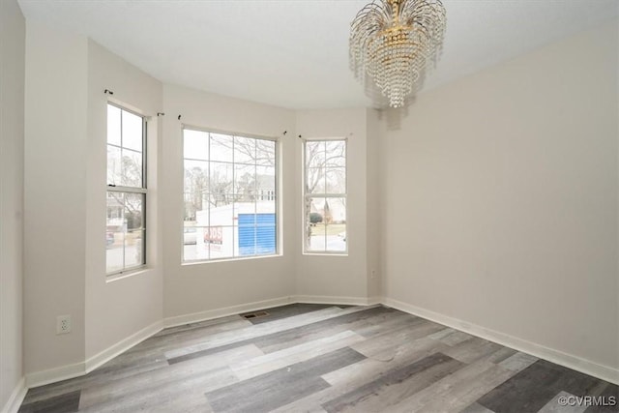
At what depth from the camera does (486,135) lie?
2947 millimetres

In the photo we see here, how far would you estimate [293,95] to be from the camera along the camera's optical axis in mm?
3559

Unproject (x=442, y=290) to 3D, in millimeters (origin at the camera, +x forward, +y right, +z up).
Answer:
(3344, 1479, -936)

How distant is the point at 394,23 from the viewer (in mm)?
1639

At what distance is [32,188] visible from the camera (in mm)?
2154

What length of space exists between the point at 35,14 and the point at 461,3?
295 cm

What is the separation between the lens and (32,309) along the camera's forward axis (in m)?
2.15

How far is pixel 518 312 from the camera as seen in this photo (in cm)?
271

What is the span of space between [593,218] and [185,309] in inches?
151

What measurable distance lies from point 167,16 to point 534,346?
3938mm

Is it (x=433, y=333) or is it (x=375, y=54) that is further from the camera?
(x=433, y=333)

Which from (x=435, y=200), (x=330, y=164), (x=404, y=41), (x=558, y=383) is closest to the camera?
(x=404, y=41)

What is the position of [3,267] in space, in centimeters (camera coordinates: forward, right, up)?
(178, -181, -36)

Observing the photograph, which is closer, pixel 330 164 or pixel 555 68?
pixel 555 68

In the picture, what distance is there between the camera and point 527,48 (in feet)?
8.47

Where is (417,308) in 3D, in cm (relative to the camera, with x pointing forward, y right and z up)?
(361, 129, -122)

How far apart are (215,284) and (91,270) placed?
1.35 meters

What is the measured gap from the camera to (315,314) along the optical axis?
3578 millimetres

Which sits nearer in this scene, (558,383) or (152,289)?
(558,383)

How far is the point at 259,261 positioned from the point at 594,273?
3194 millimetres

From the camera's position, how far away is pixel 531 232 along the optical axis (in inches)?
103

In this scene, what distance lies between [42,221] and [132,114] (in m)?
1.29

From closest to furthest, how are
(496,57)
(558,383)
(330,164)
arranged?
(558,383)
(496,57)
(330,164)
